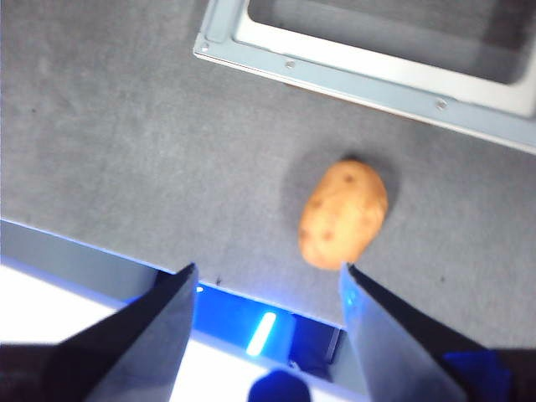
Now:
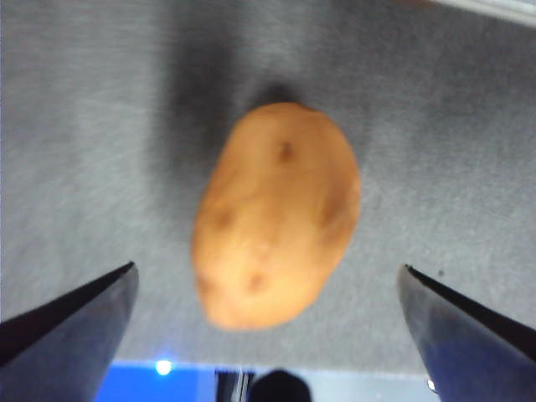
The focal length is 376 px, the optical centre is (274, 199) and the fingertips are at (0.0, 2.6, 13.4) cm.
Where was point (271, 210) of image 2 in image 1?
[338, 201]
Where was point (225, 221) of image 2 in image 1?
[317, 204]
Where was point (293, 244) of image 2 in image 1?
[347, 218]
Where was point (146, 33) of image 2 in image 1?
[294, 127]
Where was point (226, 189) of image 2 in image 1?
[320, 192]
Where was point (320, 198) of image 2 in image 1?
[362, 198]
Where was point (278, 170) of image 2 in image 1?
[344, 185]
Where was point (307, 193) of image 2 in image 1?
[357, 196]
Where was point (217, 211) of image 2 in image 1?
[314, 200]
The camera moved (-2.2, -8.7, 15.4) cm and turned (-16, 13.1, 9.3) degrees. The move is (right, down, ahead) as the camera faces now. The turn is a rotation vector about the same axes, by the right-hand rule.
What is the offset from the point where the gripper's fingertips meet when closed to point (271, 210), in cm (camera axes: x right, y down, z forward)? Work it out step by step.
In image 1: (338, 201)
Lens distortion: small
With the camera's turn undone = (338, 201) rotated by (16, -13.1, -9.3) degrees = (243, 90)
Parallax in y = 90 - 210 = -120 px
Pixels from centre = 90 - 199 = -109 px
Depth = (focal length * move down - pixels from centre * move ahead) / parallax = (376 * (-8.7) - (-109) * 15.4) / (-120) = (-3271.2 - (-1678.6)) / (-120) = -1592.6 / (-120) = 13.3 cm
Right of the camera = (x - centre x) * depth / focal length = (271 - 274) * 13.3 / 376 = -0.1 cm
Down from the camera = (y - centre y) * depth / focal length = (210 - 199) * 13.3 / 376 = 0.4 cm
From the fingertips = (right, down, depth) - fingertips = (-0.1, 0.4, 13.3) - (0.0, 2.6, 13.4) = (-0.1, -2.2, -0.1) cm
Between the fingers? no
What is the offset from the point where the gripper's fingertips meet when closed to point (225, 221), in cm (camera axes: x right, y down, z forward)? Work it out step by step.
In image 1: (317, 204)
Lens distortion: small
With the camera's turn undone = (317, 204) rotated by (16, -13.1, -9.3) degrees = (222, 96)
Parallax in y = 96 - 221 = -125 px
Pixels from centre = 96 - 199 = -103 px
Depth = (focal length * move down - pixels from centre * move ahead) / parallax = (376 * (-8.7) - (-103) * 15.4) / (-125) = (-3271.2 - (-1586.2)) / (-125) = -1685 / (-125) = 13.5 cm
Right of the camera = (x - centre x) * depth / focal length = (225 - 274) * 13.5 / 376 = -1.8 cm
Down from the camera = (y - centre y) * depth / focal length = (221 - 199) * 13.5 / 376 = 0.8 cm
From the fingertips = (right, down, depth) - fingertips = (-1.8, 0.8, 13.5) - (0.0, 2.6, 13.4) = (-1.8, -1.8, 0.1) cm
Between the fingers? maybe
